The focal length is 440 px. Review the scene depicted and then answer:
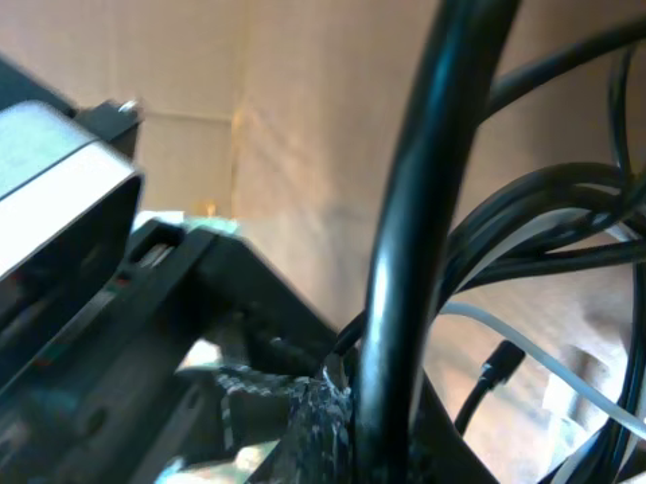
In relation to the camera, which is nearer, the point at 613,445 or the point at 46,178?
the point at 46,178

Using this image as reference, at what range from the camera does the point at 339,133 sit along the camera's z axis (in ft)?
1.34

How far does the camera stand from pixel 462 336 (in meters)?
0.25

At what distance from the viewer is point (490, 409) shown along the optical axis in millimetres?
227

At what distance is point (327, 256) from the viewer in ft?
1.46

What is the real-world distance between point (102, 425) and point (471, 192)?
200mm

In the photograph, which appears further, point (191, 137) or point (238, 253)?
point (191, 137)

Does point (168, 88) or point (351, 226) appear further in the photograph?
point (168, 88)

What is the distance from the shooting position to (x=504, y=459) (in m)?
0.22

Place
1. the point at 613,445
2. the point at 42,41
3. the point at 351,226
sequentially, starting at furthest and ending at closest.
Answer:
the point at 42,41, the point at 351,226, the point at 613,445

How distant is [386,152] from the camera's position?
32.6cm

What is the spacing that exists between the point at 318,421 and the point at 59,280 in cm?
5.8

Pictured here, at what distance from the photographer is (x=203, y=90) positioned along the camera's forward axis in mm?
820

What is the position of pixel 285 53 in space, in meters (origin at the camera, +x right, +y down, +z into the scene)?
(-0.047, -0.245, 0.567)

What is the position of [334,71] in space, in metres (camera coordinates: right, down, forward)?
(0.012, -0.164, 0.419)

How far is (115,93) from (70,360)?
78.6 cm

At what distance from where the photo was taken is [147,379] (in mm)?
131

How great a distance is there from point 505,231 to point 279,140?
0.52m

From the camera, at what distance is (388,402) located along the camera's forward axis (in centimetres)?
6.3

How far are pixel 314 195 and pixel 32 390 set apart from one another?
388mm

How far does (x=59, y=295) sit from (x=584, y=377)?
188 mm

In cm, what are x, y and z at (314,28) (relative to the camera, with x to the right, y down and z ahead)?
(-0.9, -22.9, 46.9)

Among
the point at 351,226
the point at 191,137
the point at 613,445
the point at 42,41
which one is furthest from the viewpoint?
the point at 191,137
